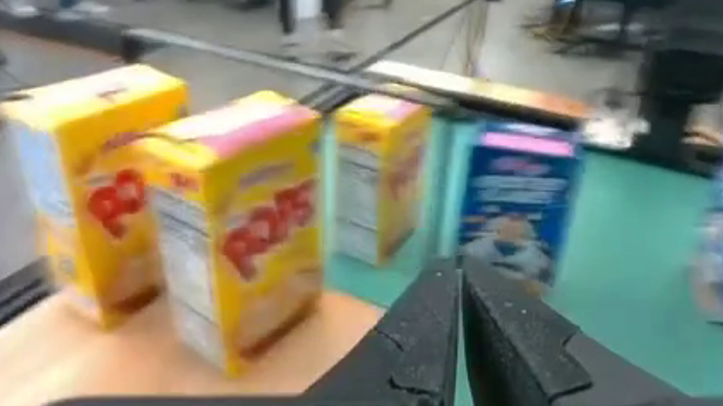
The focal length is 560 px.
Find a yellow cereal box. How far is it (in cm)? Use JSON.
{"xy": [79, 119], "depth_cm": 24.1}
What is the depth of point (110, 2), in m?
4.109
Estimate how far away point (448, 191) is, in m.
0.526
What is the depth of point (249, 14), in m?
4.105
